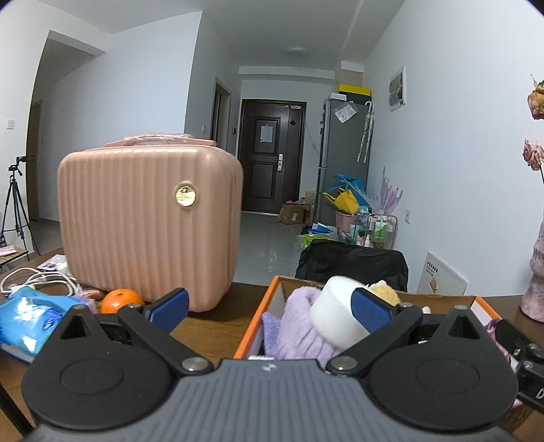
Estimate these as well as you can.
Relative to the lilac knitted cloth at column 300, row 329, the pink ribbed hard case at column 149, row 220 is further back by 4.4 in.
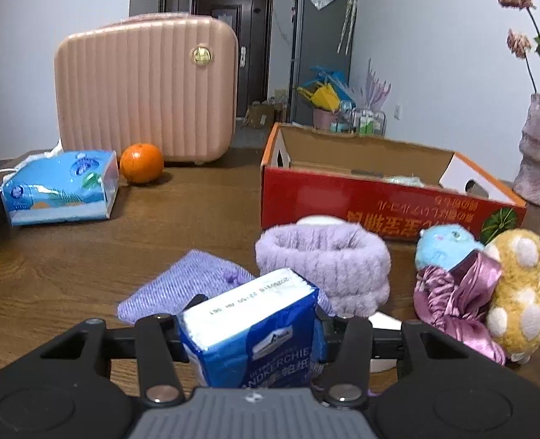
Relative to the surface at column 351, row 381, the yellow plush at column 515, row 293 is further back by 4.2 in.
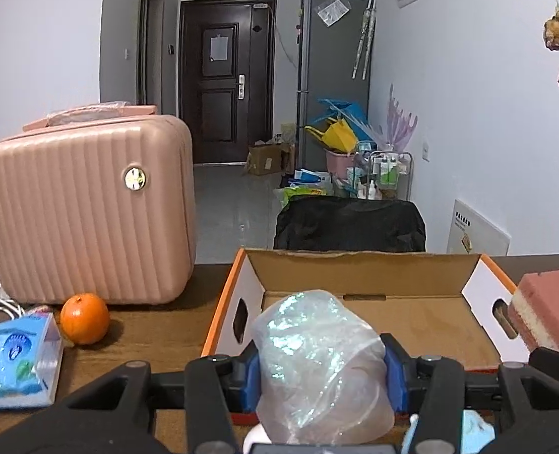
Relative to the pink ribbed suitcase at column 86, row 214, the open cardboard box at column 364, row 265 is further back by 2.7 in.
